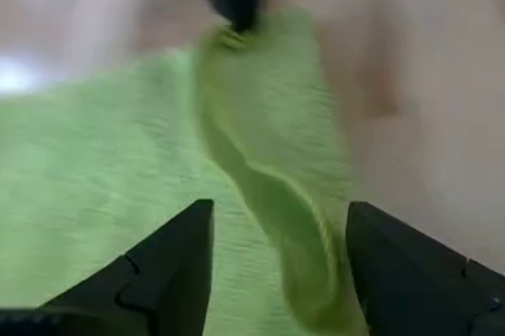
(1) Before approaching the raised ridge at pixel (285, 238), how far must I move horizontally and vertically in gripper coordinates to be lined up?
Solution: Move the gripper 3 mm right and 28 mm down.
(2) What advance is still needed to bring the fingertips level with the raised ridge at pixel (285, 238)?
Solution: About 39 mm, forward only.
